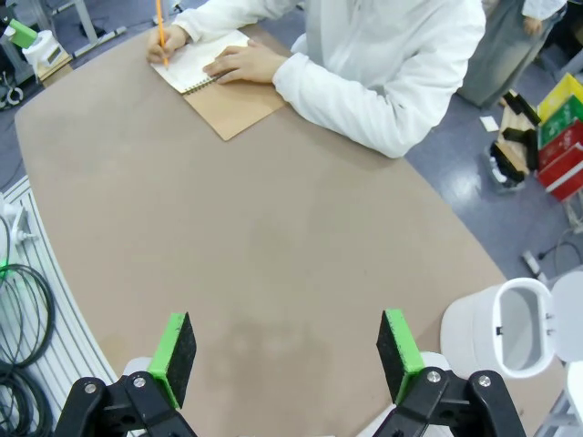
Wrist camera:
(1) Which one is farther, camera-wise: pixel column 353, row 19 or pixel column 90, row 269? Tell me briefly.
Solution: Looks like pixel column 353, row 19.
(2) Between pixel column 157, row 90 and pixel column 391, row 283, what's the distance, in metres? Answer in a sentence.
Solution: My estimate is 0.556 m.
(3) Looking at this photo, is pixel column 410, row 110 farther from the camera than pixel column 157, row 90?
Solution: Nope.
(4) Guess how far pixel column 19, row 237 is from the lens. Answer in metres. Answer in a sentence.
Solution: The camera is 0.556 m from pixel column 19, row 237.
